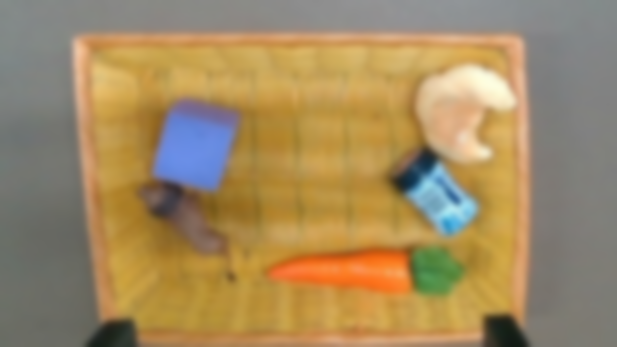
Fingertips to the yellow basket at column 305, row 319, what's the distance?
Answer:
Approximately 41.7 centimetres.
